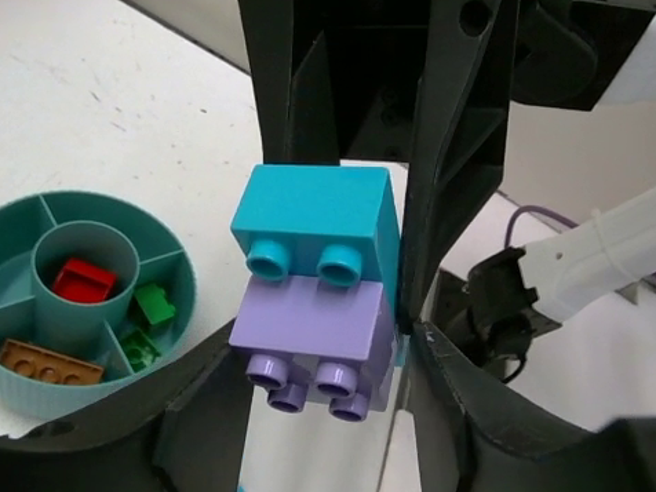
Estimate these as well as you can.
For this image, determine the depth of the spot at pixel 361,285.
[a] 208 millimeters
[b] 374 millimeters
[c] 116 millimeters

[c] 116 millimeters

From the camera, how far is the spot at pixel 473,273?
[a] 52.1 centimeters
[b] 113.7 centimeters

[a] 52.1 centimeters

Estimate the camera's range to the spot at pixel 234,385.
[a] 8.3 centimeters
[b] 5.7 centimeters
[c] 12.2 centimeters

[c] 12.2 centimeters

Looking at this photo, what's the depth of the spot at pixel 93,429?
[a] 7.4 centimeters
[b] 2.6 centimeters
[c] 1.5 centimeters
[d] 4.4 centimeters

[a] 7.4 centimeters

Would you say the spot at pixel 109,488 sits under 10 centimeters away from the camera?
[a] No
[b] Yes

[b] Yes

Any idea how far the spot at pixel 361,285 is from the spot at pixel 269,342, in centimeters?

2.3 centimeters

